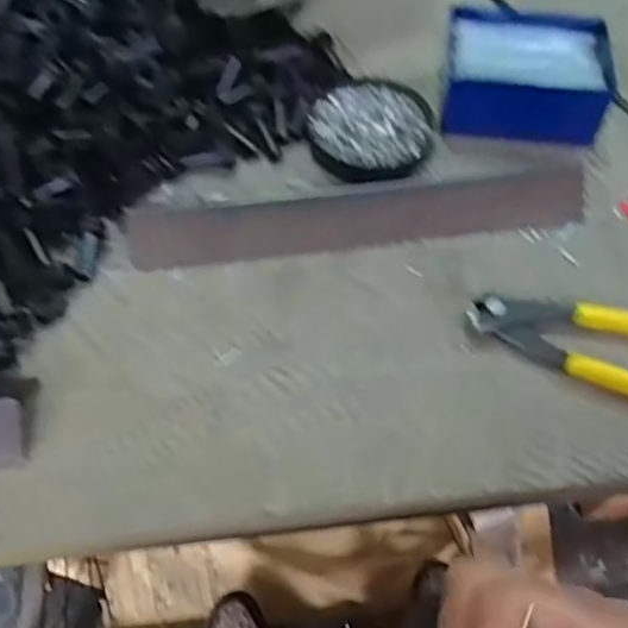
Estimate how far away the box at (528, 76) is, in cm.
48.2
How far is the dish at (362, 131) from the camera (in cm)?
47.5
